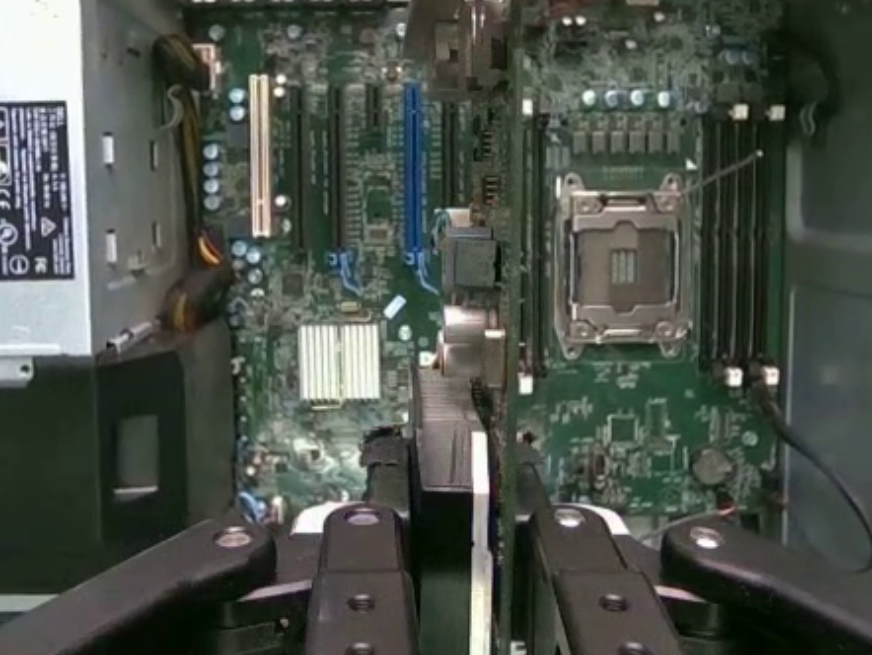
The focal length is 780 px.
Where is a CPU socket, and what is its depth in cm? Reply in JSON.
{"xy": [624, 243], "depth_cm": 42.7}
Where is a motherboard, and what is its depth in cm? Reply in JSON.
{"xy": [342, 174], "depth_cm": 42.2}
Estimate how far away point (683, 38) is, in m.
0.424
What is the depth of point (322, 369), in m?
0.423
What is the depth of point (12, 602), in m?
0.297
